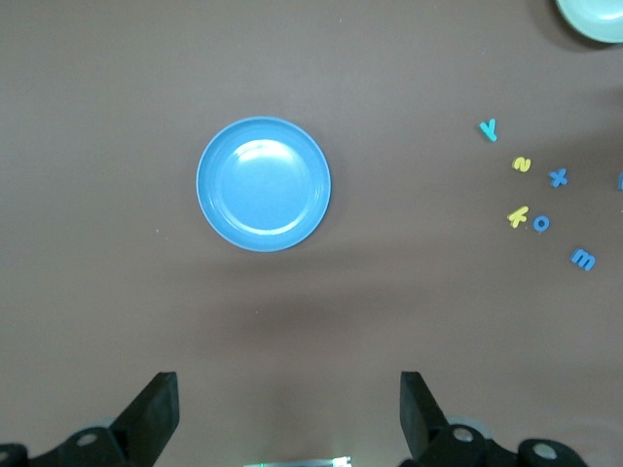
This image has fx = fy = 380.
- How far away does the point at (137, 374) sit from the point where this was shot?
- 63.2 cm.
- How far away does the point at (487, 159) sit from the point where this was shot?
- 58.1 cm.
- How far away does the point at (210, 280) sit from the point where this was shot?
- 60.5 cm.
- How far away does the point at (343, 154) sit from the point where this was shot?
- 57.5 cm.
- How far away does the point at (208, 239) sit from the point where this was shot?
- 59.3 cm.
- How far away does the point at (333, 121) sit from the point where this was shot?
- 56.5 cm.
